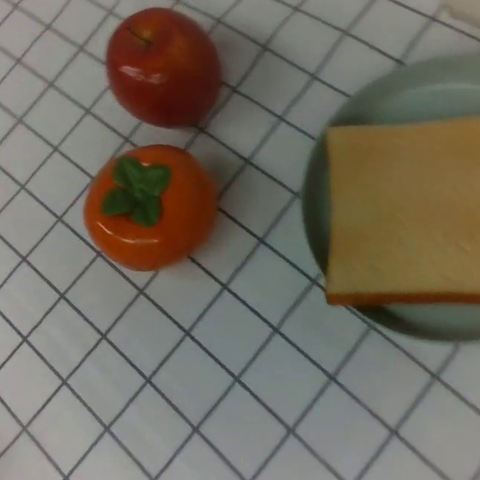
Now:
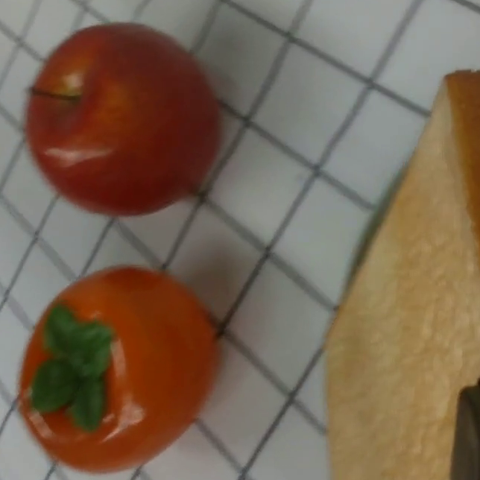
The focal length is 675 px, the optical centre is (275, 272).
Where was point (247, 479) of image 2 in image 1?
[227, 289]
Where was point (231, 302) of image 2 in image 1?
[222, 187]
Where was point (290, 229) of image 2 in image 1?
[263, 149]
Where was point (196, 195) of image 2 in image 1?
[197, 128]
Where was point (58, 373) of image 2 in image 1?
[122, 199]
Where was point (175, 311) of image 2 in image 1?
[200, 173]
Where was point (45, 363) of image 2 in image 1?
[112, 193]
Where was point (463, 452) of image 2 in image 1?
on the gripper
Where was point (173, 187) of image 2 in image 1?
[194, 112]
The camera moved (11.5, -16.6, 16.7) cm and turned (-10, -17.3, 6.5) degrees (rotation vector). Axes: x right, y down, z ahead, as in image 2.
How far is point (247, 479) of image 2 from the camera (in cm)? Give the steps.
Match in image 1: (227, 289)
Lens distortion: small
With the camera's turn undone = (227, 289) rotated by (10, 17.3, -6.5) degrees = (430, 162)
Shift in y = 162 - 479 = -317 px
Pixels from centre = 162 - 272 = -110 px
Depth = (focal length × move down - pixels from centre × move ahead) / shift = (675 × (-16.6) - (-110) × 16.7) / (-317) = (-11205 - (-1837)) / (-317) = -9368 / (-317) = 29.6 cm
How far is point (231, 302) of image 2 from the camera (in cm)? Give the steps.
Match in image 1: (222, 187)
Lens distortion: small
With the camera's turn undone = (222, 187) rotated by (10, 17.3, -6.5) degrees = (413, 55)
Shift in y = 55 - 302 = -247 px
Pixels from centre = 55 - 272 = -217 px
Depth = (focal length × move down - pixels from centre × move ahead) / shift = (675 × (-16.6) - (-217) × 16.7) / (-247) = (-11205 - (-3623.9)) / (-247) = -7581.1 / (-247) = 30.7 cm
